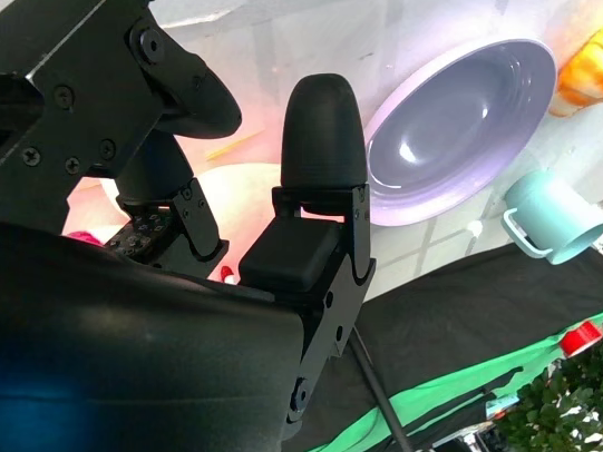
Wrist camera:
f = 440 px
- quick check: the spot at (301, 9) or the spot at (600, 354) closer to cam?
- Comparing how far the spot at (301, 9) and the spot at (600, 354) are from the camera, the nearer is the spot at (301, 9).
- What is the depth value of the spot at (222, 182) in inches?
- The spot at (222, 182) sits 11.8 inches from the camera.
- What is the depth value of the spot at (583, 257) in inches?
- The spot at (583, 257) has a depth from the camera of 41.2 inches.
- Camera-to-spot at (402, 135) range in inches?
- Relative to the camera, the spot at (402, 135) sits at a depth of 13.9 inches.
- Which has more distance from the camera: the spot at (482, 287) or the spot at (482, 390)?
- Between the spot at (482, 390) and the spot at (482, 287), the object deeper in the scene is the spot at (482, 390).
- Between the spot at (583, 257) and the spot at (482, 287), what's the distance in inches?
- The straight-line distance between the spot at (583, 257) and the spot at (482, 287) is 11.8 inches.
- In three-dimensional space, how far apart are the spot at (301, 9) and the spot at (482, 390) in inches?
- The distance separating the spot at (301, 9) and the spot at (482, 390) is roughly 46.4 inches.
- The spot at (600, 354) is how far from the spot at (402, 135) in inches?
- The distance of the spot at (402, 135) from the spot at (600, 354) is about 184.6 inches.
